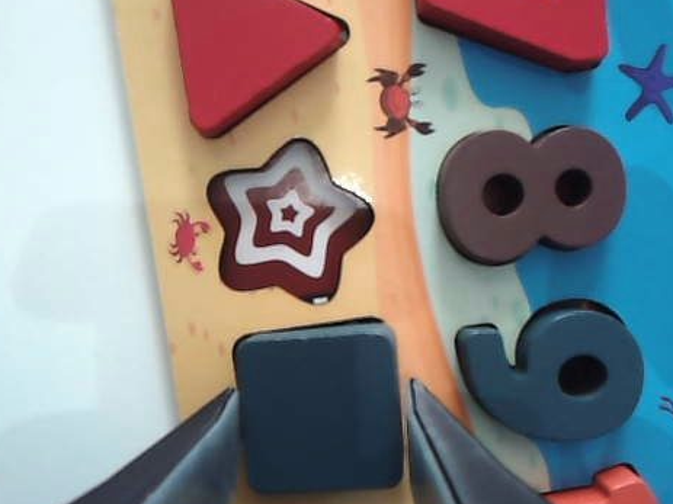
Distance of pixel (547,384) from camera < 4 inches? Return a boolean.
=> false
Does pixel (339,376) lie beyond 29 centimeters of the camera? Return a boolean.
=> false
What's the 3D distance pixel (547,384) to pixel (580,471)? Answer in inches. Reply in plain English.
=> Pixel (547,384) and pixel (580,471) are 1.0 inches apart.
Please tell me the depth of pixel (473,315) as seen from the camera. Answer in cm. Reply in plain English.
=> From the lens, pixel (473,315) is about 14.2 centimeters away.
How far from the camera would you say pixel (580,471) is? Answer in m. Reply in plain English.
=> The camera sees pixel (580,471) at a depth of 0.144 meters.
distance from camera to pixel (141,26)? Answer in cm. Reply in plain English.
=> From where the picture was taken, pixel (141,26) is about 13.7 centimeters away.
